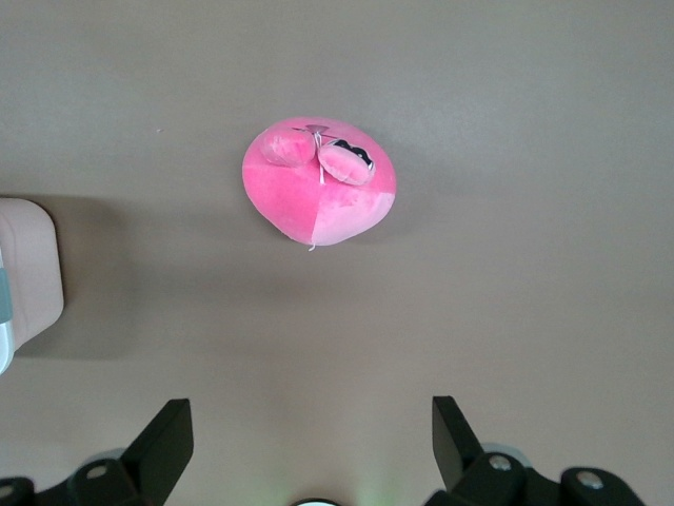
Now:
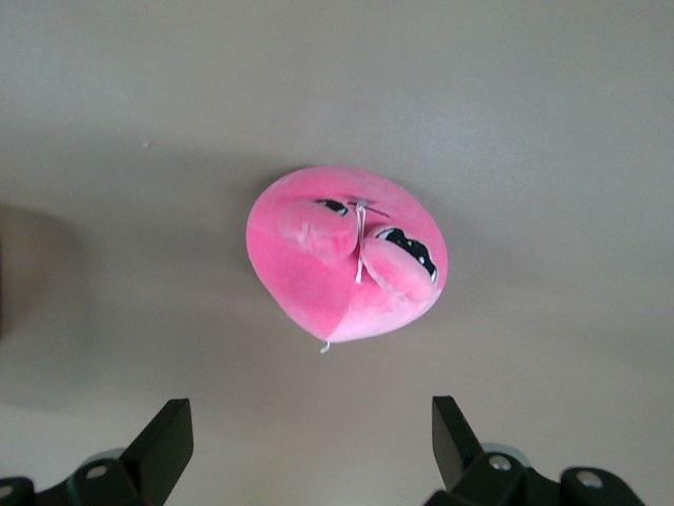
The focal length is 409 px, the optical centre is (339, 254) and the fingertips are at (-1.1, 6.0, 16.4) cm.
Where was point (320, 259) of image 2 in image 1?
[293, 169]
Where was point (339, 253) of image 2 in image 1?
[302, 156]
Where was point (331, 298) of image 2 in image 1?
[306, 199]
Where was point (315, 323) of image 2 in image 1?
[299, 223]
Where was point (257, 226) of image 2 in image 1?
[249, 165]
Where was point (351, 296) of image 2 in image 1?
[319, 195]
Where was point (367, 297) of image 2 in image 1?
[330, 194]
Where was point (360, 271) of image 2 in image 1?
[322, 174]
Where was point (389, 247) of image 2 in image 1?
[335, 148]
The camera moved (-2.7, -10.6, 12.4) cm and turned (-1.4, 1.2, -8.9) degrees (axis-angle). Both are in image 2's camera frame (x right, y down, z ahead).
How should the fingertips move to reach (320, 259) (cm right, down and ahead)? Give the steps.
Same point in image 1: (293, 169)
Lens distortion: small
With the camera's turn undone = (293, 169) rotated by (1.4, -1.2, 8.9) degrees = (299, 152)
Parallax in y = 152 - 259 = -107 px
Pixels from centre = 152 - 254 = -102 px
Depth = (focal length * move down - pixels from centre * move ahead) / parallax = (409 * (-10.6) - (-102) * 12.4) / (-107) = (-4335.4 - (-1264.8)) / (-107) = -3070.6 / (-107) = 28.7 cm
Right of the camera = (x - centre x) * depth / focal length = (320 - 339) * 28.7 / 409 = -1.3 cm
Down from the camera = (y - centre y) * depth / focal length = (259 - 254) * 28.7 / 409 = 0.4 cm
Offset = (right, down, depth) - fingertips = (-1.3, 0.4, 28.7) - (-1.1, 6.0, 16.4) = (-0.2, -5.6, 12.3) cm
Is that point where the fingertips would close? no
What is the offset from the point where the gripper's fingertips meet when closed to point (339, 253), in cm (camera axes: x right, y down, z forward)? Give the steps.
Same point in image 1: (302, 156)
Lens distortion: small
With the camera's turn undone = (302, 156) rotated by (1.4, -1.2, 8.9) degrees = (310, 140)
Parallax in y = 140 - 253 = -113 px
Pixels from centre = 140 - 254 = -114 px
Depth = (focal length * move down - pixels from centre * move ahead) / parallax = (409 * (-10.6) - (-114) * 12.4) / (-113) = (-4335.4 - (-1413.6)) / (-113) = -2921.8 / (-113) = 25.9 cm
Right of the camera = (x - centre x) * depth / focal length = (339 - 339) * 25.9 / 409 = 0.0 cm
Down from the camera = (y - centre y) * depth / focal length = (253 - 254) * 25.9 / 409 = -0.1 cm
Offset = (right, down, depth) - fingertips = (0.0, -0.1, 25.9) - (-1.1, 6.0, 16.4) = (1.1, -6.1, 9.5) cm
Is that point where the fingertips would close? no
